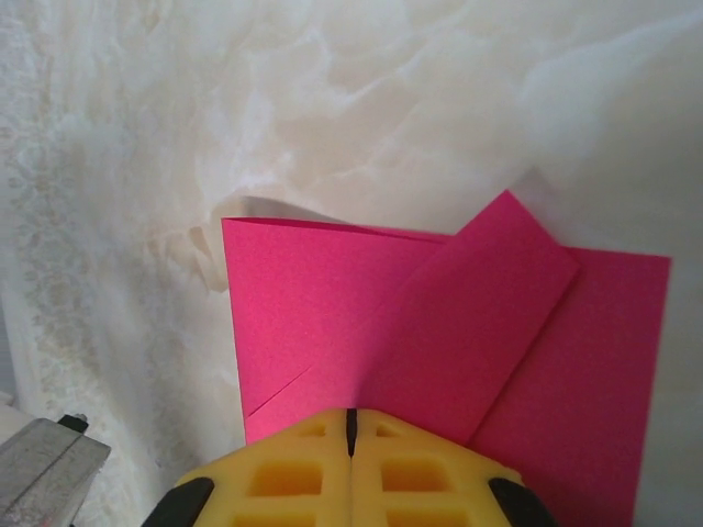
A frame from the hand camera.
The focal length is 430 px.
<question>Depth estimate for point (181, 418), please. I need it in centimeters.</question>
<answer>Approx. 16.7 cm</answer>
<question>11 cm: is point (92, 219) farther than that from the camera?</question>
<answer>Yes</answer>
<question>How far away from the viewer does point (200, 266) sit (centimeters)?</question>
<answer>Approx. 13.7 cm</answer>
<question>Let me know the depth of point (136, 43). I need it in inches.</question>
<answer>Approx. 5.7 in</answer>
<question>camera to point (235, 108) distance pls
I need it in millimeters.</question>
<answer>Approx. 110 mm</answer>
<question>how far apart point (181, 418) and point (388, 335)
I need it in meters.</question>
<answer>Approx. 0.119 m</answer>
